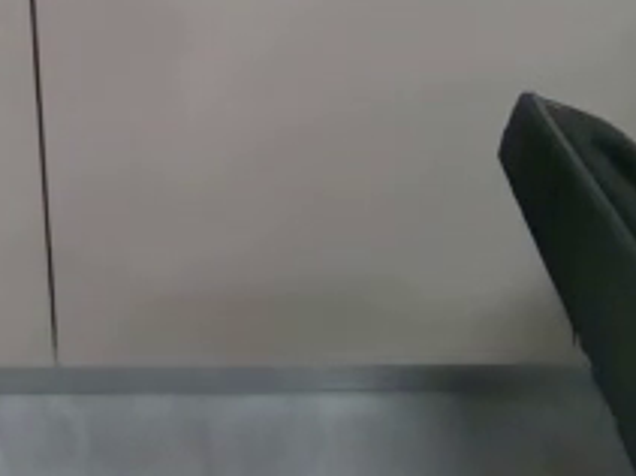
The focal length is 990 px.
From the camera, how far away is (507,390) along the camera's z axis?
87.6cm

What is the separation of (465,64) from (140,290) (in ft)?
0.847

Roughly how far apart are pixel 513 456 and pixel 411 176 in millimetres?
309

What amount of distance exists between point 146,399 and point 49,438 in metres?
0.086

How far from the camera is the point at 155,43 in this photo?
517mm

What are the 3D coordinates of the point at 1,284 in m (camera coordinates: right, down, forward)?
(-0.211, 0.032, 0.634)

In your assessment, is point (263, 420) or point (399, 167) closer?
point (399, 167)

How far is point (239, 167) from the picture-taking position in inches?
23.46

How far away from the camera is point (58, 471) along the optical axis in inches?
29.47

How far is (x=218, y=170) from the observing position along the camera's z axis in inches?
23.41

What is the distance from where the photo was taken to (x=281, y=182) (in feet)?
2.006

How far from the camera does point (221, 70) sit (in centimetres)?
53.8

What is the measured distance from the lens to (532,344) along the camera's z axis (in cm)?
79.1

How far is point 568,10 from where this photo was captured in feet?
1.823

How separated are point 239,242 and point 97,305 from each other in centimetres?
11.0

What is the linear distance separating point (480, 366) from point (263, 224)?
312 millimetres

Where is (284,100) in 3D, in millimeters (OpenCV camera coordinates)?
(-21, -78, 564)

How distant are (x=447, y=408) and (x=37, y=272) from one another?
378 mm

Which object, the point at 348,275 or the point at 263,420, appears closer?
the point at 348,275

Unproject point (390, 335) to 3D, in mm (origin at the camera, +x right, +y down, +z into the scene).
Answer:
(47, 70, 753)
